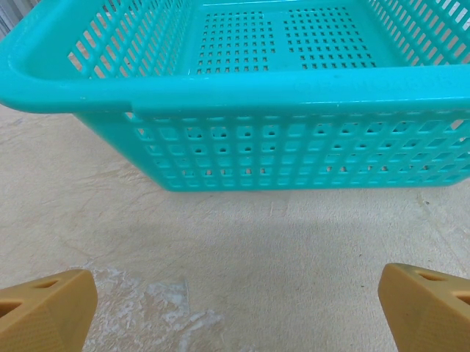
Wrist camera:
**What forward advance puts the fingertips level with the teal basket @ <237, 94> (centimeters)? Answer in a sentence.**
Along the tool axis, the teal basket @ <237, 94> sits beyond the tool tip by 1.4cm.

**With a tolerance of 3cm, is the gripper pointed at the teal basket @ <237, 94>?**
No.

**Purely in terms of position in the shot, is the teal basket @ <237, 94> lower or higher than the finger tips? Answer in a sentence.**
The teal basket @ <237, 94> is higher in the shot.

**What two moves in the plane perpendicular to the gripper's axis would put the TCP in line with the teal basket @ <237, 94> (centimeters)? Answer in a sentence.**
To center the teal basket @ <237, 94> on the tool axis, the gripper moves 0.1cm right and 5.6cm up.

